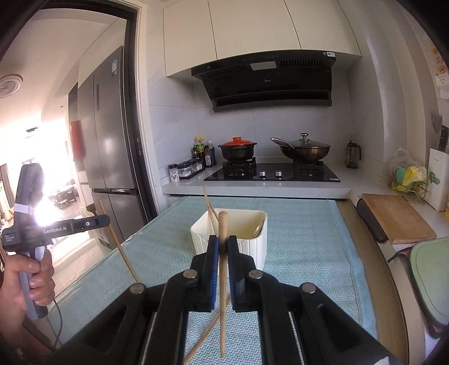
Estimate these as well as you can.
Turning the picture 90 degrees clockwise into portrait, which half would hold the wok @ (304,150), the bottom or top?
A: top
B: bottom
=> B: bottom
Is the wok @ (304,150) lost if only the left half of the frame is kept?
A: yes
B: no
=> A: yes
